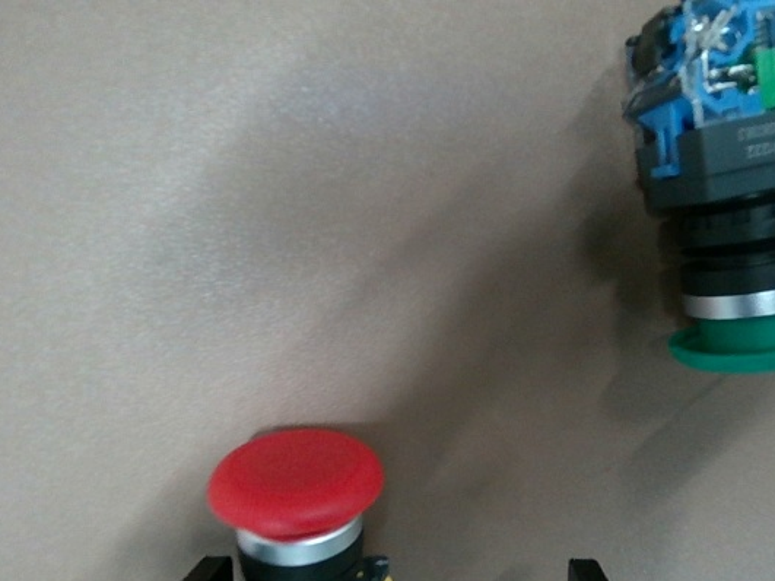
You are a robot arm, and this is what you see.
Question: If the robot clears objects from right to left in the image, which does it pick first, the red button located at [298, 504] or the green button located at [747, 219]?
Answer: The green button.

Question: If a laser pointer's dot moved from the green button located at [747, 219] to the red button located at [298, 504] on a screen displaying this picture, would it travel left or right?
Answer: Left.

Question: If you read the image row by row starting at the bottom edge, which of the green button located at [747, 219] or the red button located at [298, 504] comes up first?
Answer: The red button.

